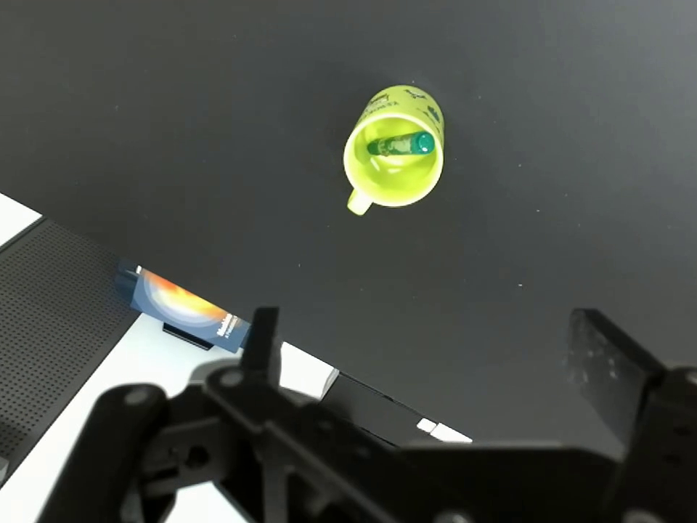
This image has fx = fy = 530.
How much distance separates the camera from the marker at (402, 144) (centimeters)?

46.4 cm.

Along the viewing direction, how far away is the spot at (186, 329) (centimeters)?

108.3 cm.

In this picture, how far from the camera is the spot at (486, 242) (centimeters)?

60.4 cm.

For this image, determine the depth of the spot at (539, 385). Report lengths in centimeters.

70.5 cm.

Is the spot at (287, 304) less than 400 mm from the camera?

Nope.

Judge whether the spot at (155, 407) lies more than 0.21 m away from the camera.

Nope.

